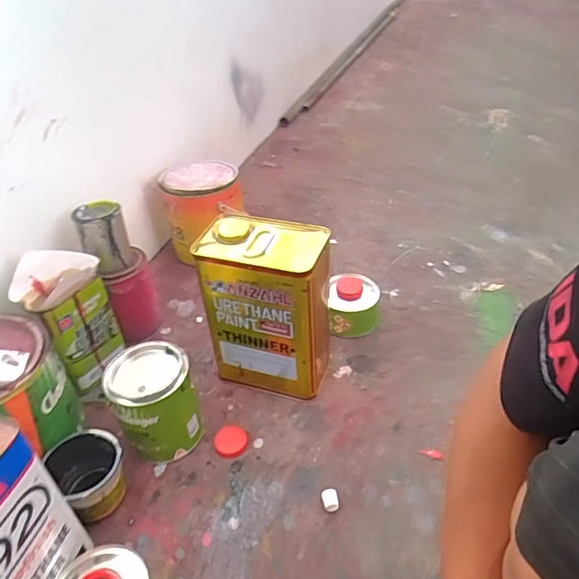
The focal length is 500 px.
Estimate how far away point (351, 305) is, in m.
0.829
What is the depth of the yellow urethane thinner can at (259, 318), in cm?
73.5
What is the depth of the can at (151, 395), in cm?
68.3
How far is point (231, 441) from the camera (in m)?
0.704
